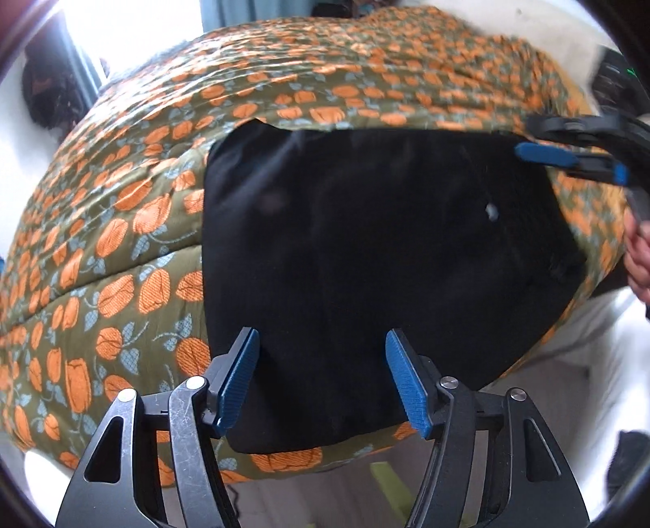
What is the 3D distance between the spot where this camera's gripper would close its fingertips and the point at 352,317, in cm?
2.0

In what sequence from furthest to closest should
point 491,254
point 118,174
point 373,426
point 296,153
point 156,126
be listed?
point 156,126 > point 118,174 > point 296,153 > point 491,254 > point 373,426

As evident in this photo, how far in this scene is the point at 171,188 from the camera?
215mm

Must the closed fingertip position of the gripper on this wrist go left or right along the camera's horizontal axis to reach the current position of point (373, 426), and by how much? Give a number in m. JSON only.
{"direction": "right", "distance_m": 0.029}

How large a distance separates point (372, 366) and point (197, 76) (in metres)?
0.69

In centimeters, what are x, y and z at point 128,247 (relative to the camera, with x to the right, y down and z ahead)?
(-17.8, -1.9, 18.1)

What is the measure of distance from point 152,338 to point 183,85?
554mm

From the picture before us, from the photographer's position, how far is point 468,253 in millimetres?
154

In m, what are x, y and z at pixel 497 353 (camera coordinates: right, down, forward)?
(0.118, 0.057, 0.131)

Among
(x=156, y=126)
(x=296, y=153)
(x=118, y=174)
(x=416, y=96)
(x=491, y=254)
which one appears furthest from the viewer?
(x=416, y=96)

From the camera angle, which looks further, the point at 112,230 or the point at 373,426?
the point at 112,230

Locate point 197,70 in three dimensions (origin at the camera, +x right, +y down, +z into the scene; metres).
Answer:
(-0.325, -0.520, 0.441)

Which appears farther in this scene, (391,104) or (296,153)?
(391,104)

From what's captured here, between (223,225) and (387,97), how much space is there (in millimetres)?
350

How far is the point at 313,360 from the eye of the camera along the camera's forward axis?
12.7 centimetres

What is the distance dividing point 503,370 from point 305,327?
0.14 m

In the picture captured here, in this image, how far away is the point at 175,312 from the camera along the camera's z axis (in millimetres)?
148

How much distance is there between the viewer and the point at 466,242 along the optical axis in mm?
156

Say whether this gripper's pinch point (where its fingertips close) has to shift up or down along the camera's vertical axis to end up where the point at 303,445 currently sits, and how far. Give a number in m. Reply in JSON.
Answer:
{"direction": "down", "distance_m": 0.062}

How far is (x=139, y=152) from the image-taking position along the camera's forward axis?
0.882 ft

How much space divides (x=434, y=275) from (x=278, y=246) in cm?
10.1

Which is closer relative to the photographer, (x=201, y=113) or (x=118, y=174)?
(x=118, y=174)

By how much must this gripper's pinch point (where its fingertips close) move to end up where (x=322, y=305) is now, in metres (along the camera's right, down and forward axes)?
(0.001, -0.014, 0.009)

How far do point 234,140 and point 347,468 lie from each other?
67.0cm

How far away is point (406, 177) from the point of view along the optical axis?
172 mm

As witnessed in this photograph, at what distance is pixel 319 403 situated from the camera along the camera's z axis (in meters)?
0.12

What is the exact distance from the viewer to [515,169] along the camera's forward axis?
7.01 inches
